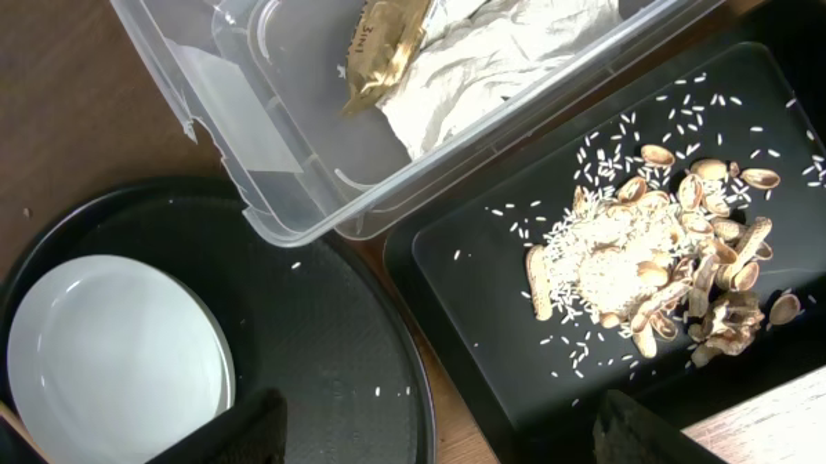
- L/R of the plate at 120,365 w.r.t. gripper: Left.
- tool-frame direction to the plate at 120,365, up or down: Down.
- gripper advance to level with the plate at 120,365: 20.6 centimeters.
